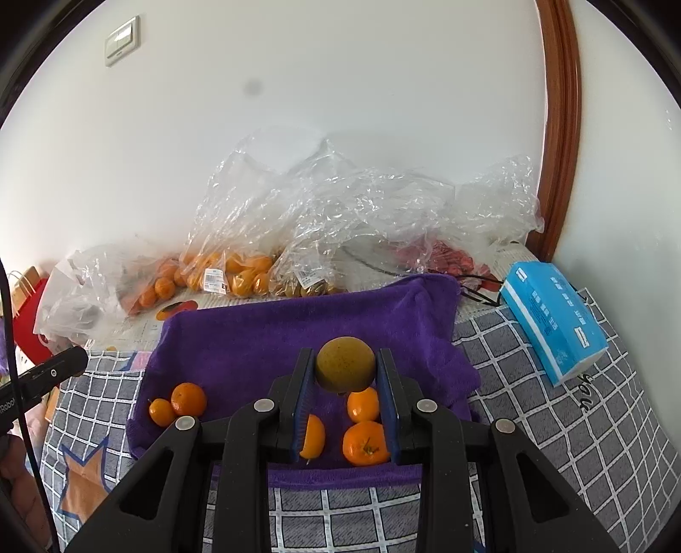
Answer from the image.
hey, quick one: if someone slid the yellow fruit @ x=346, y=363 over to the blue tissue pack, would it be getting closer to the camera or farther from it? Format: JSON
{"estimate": "farther"}
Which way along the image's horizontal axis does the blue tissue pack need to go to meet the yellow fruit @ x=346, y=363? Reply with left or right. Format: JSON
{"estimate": "left"}
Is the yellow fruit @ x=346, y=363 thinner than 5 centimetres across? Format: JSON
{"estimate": true}
